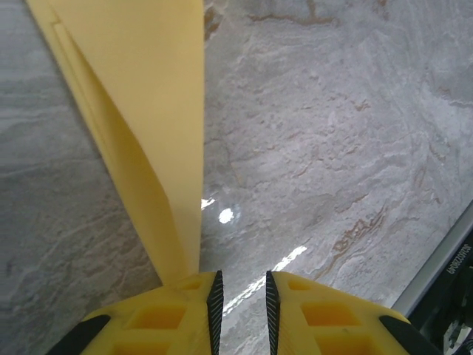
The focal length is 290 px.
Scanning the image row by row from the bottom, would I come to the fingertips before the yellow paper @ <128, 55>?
yes

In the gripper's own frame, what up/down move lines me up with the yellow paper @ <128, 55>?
up: 6.8 cm

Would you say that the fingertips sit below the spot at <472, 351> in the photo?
no

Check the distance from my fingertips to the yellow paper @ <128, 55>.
7.4 cm

